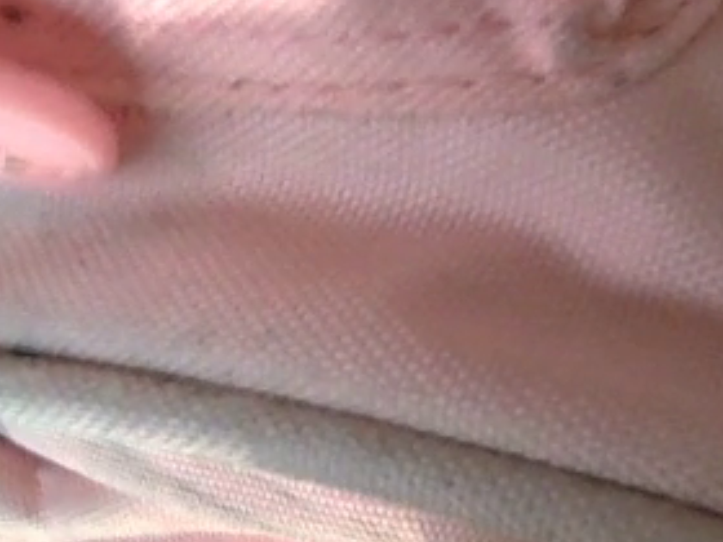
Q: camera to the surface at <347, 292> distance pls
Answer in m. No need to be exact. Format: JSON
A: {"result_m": 0.07}
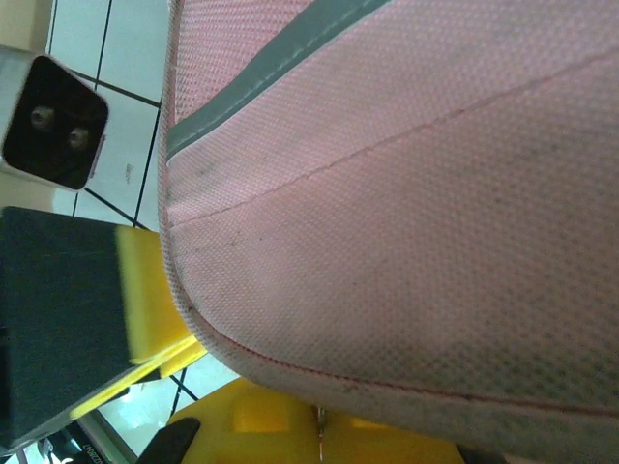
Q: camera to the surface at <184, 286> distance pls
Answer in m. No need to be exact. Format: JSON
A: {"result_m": 0.09}
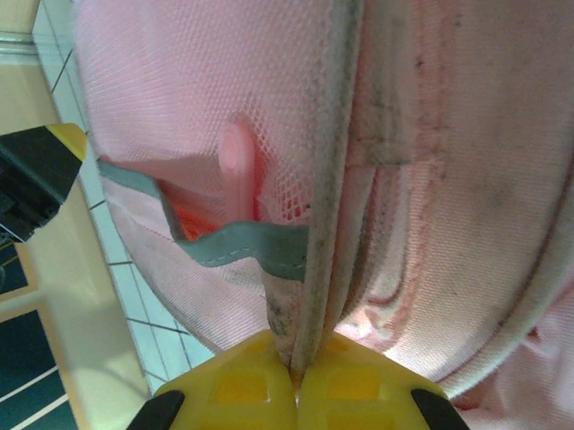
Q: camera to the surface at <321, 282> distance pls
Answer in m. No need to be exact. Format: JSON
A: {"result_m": 0.07}
